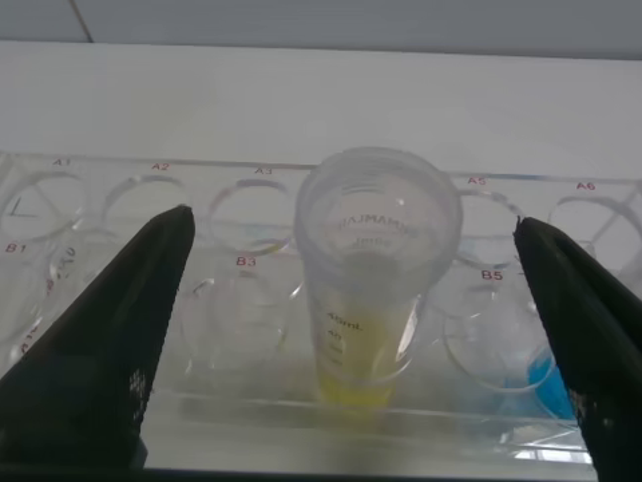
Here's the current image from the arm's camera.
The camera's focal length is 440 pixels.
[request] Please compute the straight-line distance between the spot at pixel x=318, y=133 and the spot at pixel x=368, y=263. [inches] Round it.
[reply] about 8 inches
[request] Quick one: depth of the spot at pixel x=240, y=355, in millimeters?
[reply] about 188 millimeters
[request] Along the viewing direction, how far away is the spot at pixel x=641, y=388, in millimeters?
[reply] about 71 millimeters
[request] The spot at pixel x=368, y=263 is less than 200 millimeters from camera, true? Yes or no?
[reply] yes
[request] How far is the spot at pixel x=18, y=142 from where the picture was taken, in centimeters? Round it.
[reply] about 28 centimeters
